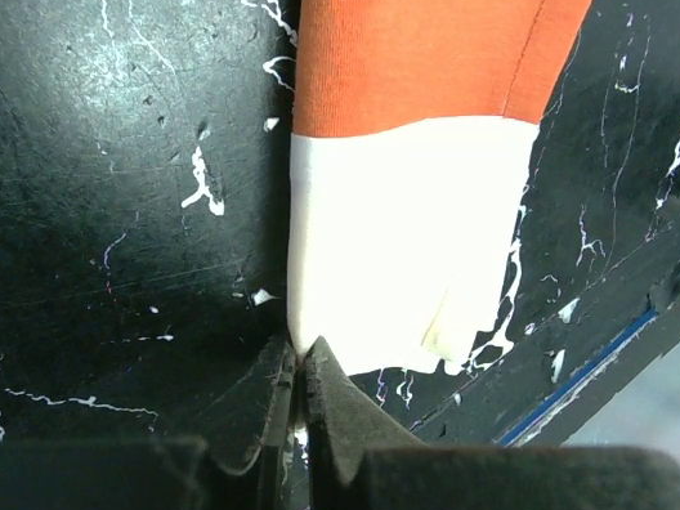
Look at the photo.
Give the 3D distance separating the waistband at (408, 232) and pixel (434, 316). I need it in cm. approximately 3.7 centimetres
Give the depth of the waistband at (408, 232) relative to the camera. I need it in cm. approximately 14.8 centimetres
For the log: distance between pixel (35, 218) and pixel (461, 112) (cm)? approximately 10.0 centimetres
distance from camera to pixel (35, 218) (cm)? approximately 9.6 centimetres
